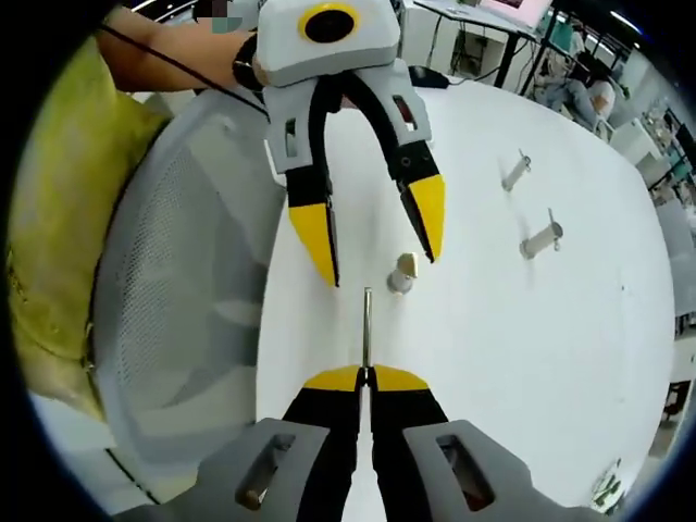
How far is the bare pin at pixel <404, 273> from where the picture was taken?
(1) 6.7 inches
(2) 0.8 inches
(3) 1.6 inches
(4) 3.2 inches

1

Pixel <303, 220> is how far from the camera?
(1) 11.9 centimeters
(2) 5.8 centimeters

1

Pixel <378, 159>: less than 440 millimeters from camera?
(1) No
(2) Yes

2

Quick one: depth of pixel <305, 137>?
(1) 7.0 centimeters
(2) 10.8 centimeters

2

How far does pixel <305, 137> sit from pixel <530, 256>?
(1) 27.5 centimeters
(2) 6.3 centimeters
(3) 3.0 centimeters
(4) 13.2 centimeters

1

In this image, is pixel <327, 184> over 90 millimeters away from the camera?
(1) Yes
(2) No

1

